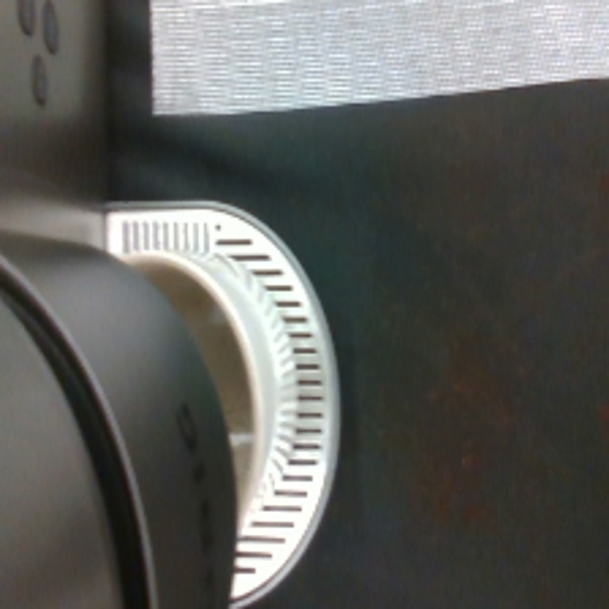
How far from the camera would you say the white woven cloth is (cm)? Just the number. 39.1
